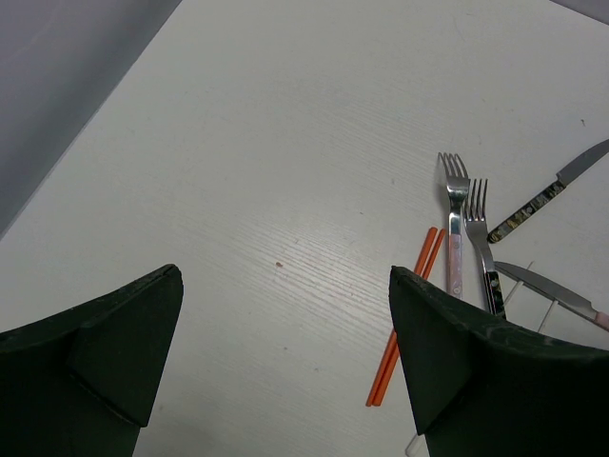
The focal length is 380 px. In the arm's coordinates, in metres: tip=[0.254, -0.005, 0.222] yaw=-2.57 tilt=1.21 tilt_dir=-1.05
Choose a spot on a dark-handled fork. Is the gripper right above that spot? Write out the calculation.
Dark-handled fork: at (474, 211)
Where the gripper would land: (266, 322)
Gap right in the picture ≈ 0.218 m
Gap up in the picture ≈ 0.115 m
Picture right, in the arm's axes = (cos(yaw), sin(yaw)) = (cos(-2.57), sin(-2.57)) = (-0.841, -0.541)
Picture up, in the arm's axes = (-sin(yaw), cos(yaw)) = (0.541, -0.841)
Move = gap right × picture right + gap up × picture up = 0.218 × (-0.841, -0.541) + 0.115 × (0.541, -0.841) = (-0.121, -0.215) m
Goal = tip + move = (0.254, -0.005) + (-0.121, -0.215) = (0.133, -0.220) m
Distance to move = √((-0.121)² + (-0.215)²) = 0.247 m
Lined up (within 0.02 m)? 0.247 ≥ 0.02, so no
